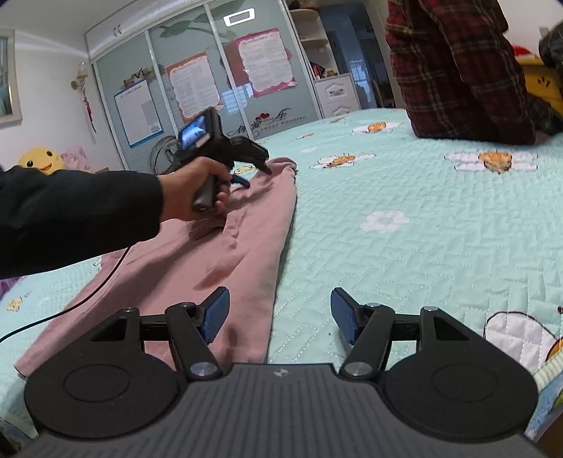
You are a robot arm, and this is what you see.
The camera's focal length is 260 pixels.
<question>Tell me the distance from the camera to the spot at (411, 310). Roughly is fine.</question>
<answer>16 cm or so.</answer>
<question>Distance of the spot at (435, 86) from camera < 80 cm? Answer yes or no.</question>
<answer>yes</answer>
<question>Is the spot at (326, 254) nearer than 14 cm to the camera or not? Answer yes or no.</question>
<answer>no</answer>
